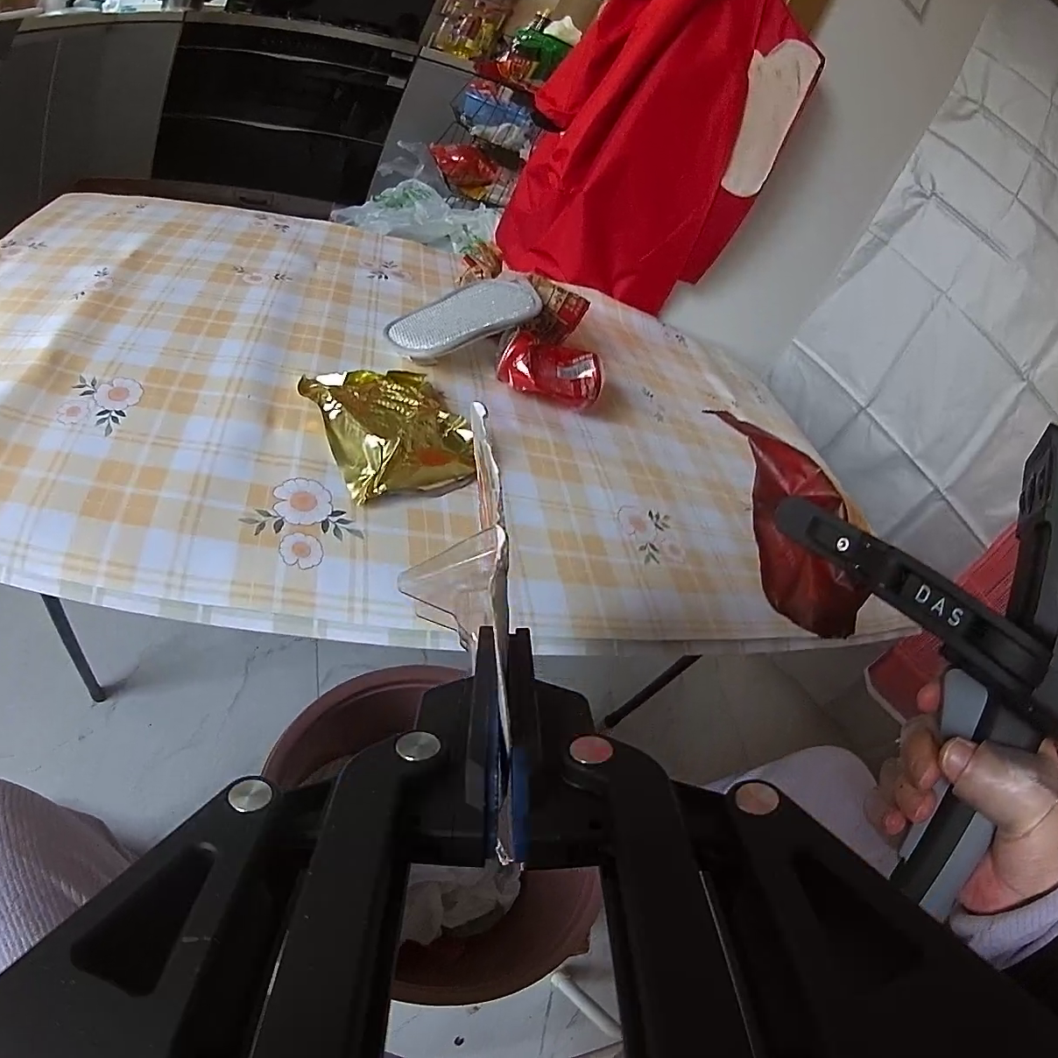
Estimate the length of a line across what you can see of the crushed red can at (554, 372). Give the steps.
Physical span ~ 10.0 cm
Endpoints: (501, 353), (601, 389)
Span in pixels = sqrt((601 - 501)**2 + (389 - 353)**2) = 106 px
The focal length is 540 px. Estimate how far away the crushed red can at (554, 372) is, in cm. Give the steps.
Depth = focal length * physical span / span in pixels = 540 * 10.0 / 106 = 50.9 cm
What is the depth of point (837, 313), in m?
0.84
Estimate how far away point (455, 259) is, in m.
0.71
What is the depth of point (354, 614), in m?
0.29
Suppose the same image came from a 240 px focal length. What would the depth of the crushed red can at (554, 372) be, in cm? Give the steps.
Depth = focal length * physical span / span in pixels = 240 * 10.0 / 106 = 22.6 cm
